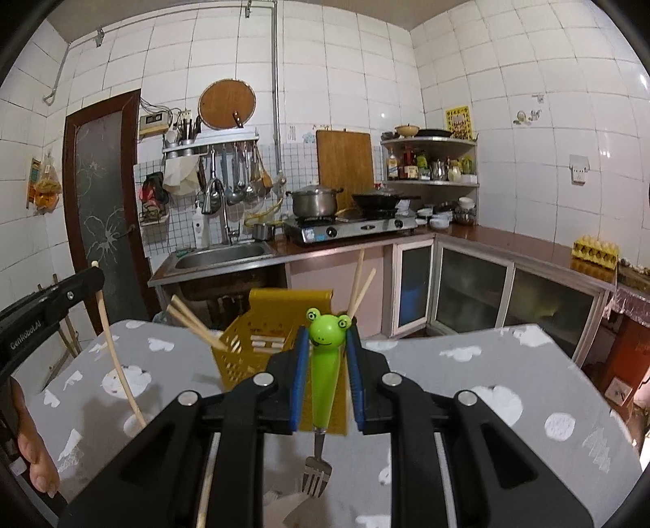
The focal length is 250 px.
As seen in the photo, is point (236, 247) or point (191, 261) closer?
point (191, 261)

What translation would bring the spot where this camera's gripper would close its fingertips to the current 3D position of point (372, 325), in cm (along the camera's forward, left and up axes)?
(134.8, -28.4, -32.1)

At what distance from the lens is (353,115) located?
1603 millimetres

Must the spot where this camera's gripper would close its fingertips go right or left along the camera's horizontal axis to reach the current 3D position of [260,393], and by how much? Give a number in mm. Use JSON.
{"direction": "left", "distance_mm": 22}

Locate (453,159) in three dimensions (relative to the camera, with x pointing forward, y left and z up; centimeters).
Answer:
(162.6, -98.2, 82.4)

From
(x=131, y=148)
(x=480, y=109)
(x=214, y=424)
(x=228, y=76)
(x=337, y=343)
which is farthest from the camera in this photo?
(x=480, y=109)

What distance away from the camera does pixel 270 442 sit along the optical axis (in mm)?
252

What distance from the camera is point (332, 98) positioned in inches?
59.42

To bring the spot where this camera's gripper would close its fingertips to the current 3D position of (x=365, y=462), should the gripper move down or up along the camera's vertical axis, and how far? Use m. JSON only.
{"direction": "down", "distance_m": 0.188}

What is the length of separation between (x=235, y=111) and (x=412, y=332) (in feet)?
6.007

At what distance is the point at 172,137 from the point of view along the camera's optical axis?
112.4cm

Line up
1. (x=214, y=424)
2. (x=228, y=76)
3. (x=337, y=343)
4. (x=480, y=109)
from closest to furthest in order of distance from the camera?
(x=214, y=424) < (x=337, y=343) < (x=228, y=76) < (x=480, y=109)

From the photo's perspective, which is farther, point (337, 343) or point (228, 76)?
point (228, 76)

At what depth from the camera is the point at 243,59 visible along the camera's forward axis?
3.886 ft

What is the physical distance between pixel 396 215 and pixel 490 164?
871 millimetres

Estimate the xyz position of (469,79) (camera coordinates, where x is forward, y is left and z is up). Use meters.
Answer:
(1.288, -1.114, 1.450)

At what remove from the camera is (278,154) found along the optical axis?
1461 mm

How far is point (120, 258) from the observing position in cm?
123.5

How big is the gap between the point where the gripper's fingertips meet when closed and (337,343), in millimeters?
14

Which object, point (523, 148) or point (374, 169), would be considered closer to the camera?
point (523, 148)

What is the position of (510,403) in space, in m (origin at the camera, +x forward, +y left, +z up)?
(0.249, -0.270, -0.199)

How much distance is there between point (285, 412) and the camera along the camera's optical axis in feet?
0.216

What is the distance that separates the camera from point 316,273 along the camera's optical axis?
119.9cm

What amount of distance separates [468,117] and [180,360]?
219.3cm

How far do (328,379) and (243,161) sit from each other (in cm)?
152.0

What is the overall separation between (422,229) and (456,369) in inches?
49.83

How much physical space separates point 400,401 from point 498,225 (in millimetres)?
1910
